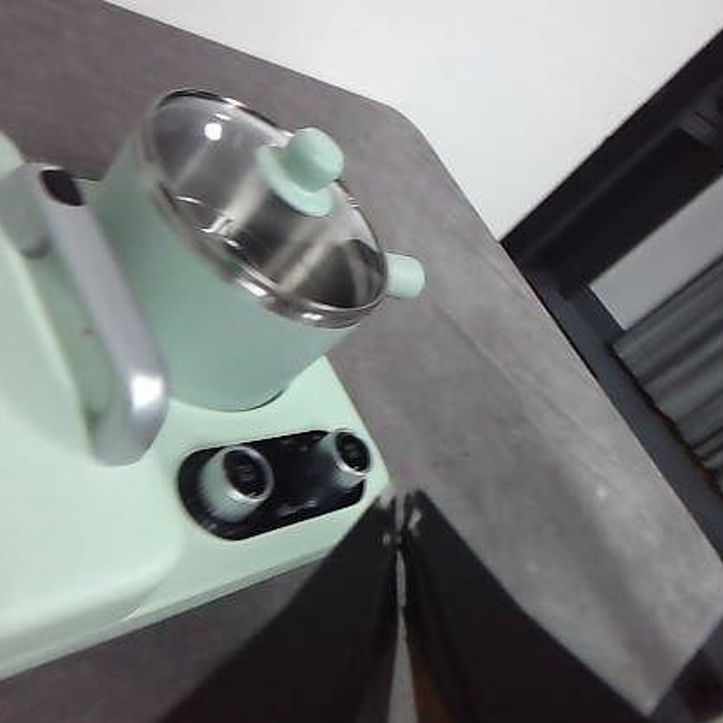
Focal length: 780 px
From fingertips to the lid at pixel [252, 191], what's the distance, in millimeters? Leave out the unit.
305
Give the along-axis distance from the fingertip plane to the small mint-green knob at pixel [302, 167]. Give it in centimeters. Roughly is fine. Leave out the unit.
30
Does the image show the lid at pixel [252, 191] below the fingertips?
no
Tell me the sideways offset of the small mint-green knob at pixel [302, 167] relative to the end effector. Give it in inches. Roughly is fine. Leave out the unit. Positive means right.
-2
